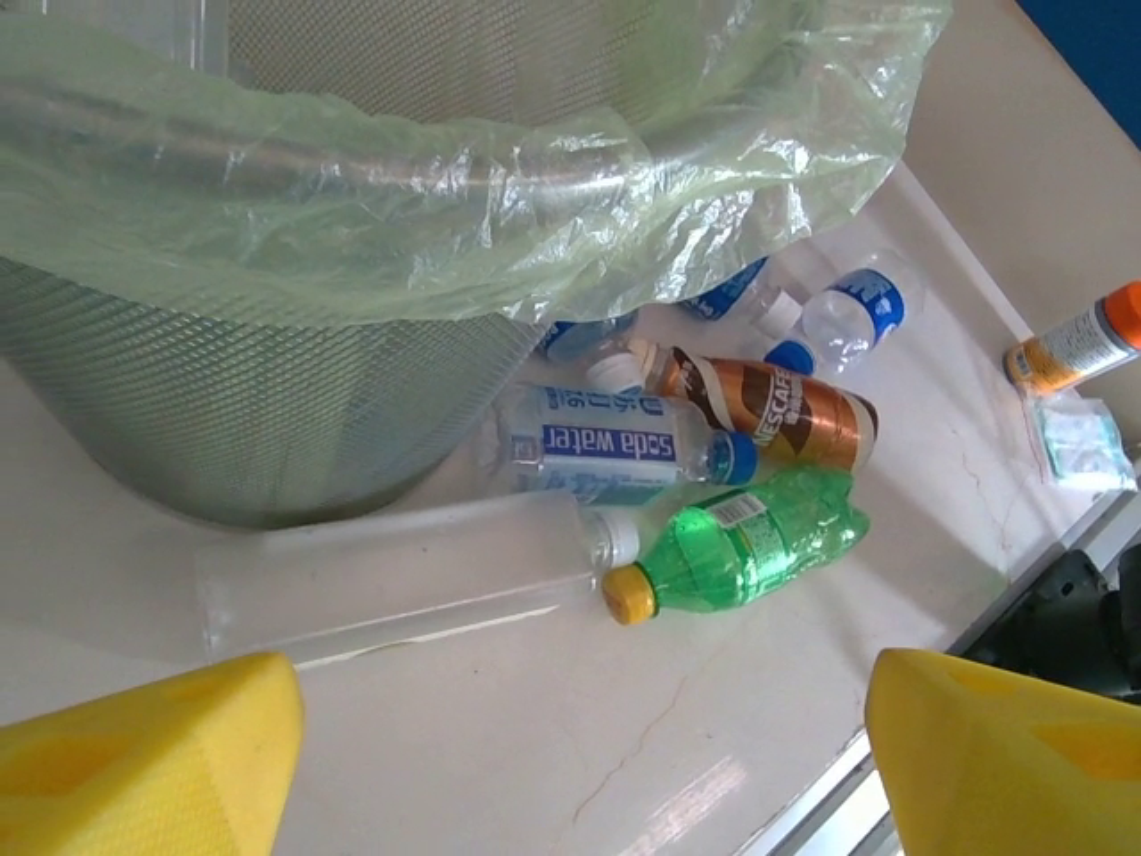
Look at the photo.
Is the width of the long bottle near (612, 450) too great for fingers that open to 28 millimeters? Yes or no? yes
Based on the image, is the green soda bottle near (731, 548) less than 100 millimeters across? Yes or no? yes
